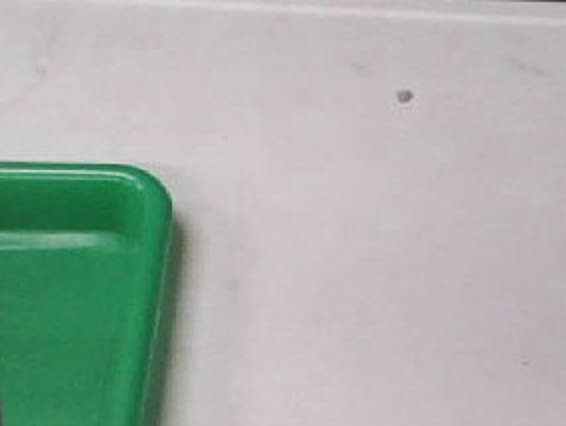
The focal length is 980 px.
Operator: At what distance from the camera does point (477, 345) appear?
Robot: 42.5 centimeters
Operator: Distance of point (25, 125) from the lens?
Robot: 50.6 centimeters
Operator: What's the depth to point (419, 299)?
Robot: 44.0 centimeters
Operator: Checking: how far is point (465, 281) from my camera right now?
Robot: 44.7 centimeters
